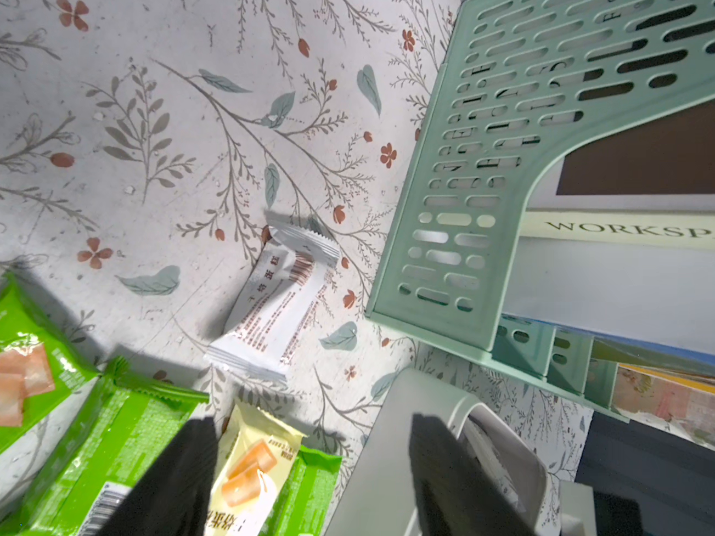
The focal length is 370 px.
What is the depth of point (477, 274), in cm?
21.3
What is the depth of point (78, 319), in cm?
15.9
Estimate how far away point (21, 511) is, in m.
0.145
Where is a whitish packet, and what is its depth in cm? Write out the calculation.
Pixel: (255, 345)
Edges: (242, 288), (306, 316)
Span in pixels = sqrt((306 - 242)^2 + (316 - 288)^2) = 70 px
Real span ≈ 3.8 cm
Distance from the camera = focal length * real span / span in pixels = 370 * 3.8 / 70 = 20.1 cm
